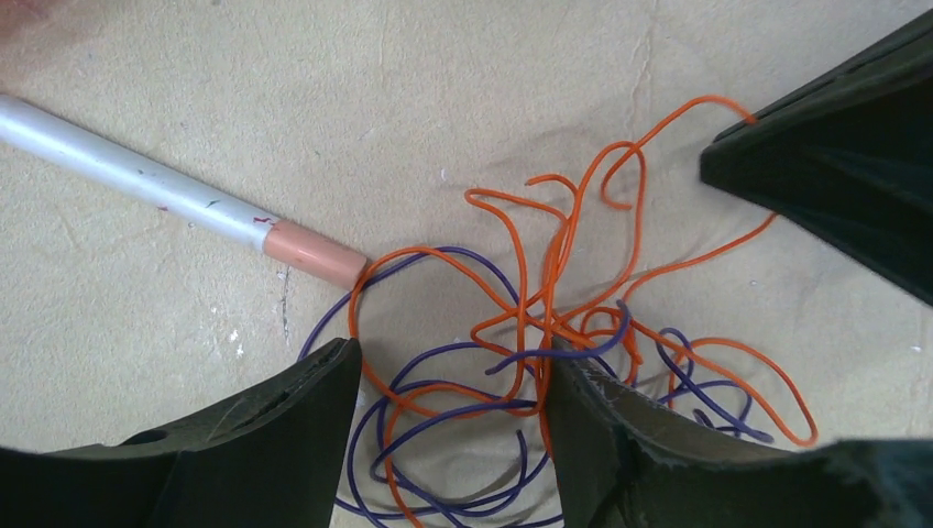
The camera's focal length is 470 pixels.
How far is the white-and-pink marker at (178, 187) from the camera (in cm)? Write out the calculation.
True span ≈ 1.2 cm
Edge pixels: (168, 212), (185, 174)
Apparent span = √((185 - 168)² + (212 - 174)²) = 42 px
Depth = focal length × true span / apparent span = 470 × 1.2 / 42 = 13.4 cm
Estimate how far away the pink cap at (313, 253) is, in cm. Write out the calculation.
True span ≈ 3.0 cm
Edge pixels: (268, 233), (358, 274)
Apparent span = √((358 - 268)² + (274 - 233)²) = 99 px
Depth = focal length × true span / apparent span = 470 × 3.0 / 99 = 14.2 cm
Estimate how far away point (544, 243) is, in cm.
16.8
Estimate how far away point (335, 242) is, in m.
0.155
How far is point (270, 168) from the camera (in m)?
0.154
